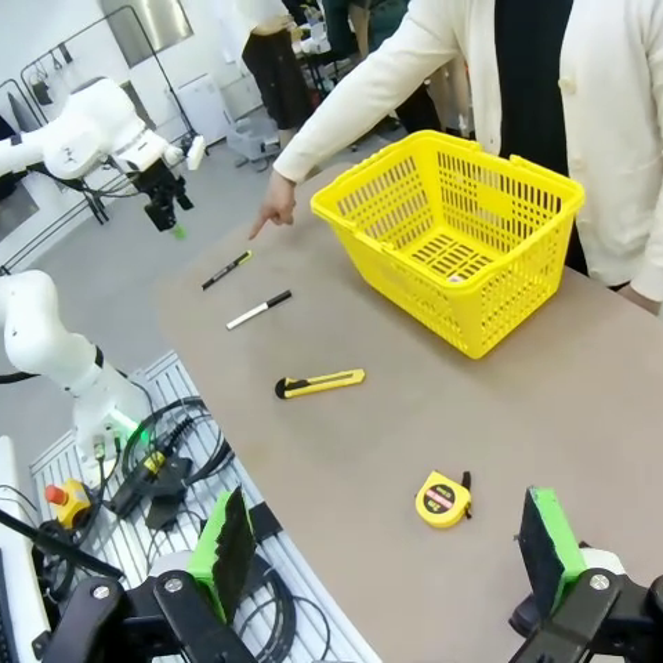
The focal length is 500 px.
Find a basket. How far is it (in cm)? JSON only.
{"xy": [449, 234], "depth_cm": 90.1}
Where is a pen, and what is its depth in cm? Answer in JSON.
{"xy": [225, 271], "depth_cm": 103.6}
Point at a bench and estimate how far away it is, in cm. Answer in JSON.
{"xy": [601, 415], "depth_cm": 60.7}
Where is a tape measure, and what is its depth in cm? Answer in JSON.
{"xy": [444, 502], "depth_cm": 57.1}
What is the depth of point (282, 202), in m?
0.956
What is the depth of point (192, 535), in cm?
81.0
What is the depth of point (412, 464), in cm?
63.9
